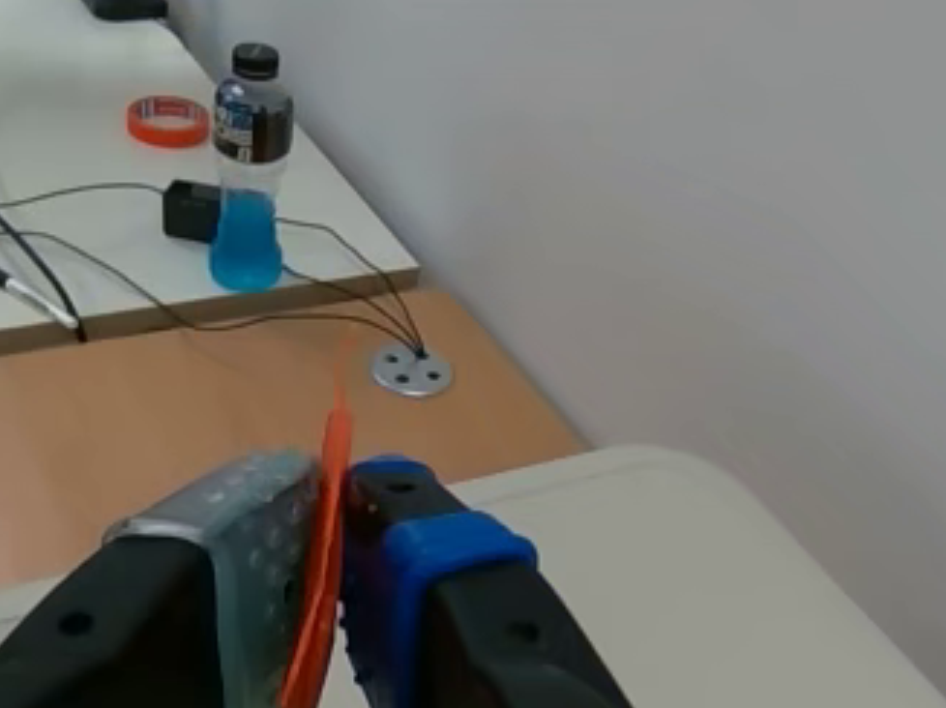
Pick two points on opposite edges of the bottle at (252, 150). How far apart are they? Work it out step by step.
Physical size ≈ 22.1 cm
Edges: (247, 289), (256, 45)
Size in pixels = √((256 − 247)² + (289 − 45)²) = 244 px
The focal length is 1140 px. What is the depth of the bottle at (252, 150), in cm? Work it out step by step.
Depth = focal length × physical size ÷ size in pixels = 1140 × 22.1 ÷ 244 = 103.3 cm
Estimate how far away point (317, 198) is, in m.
1.192
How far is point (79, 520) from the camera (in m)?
0.821
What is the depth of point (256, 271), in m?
1.056
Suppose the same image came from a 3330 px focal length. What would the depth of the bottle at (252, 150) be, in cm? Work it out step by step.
Depth = focal length × physical size ÷ size in pixels = 3330 × 22.1 ÷ 244 = 301.6 cm
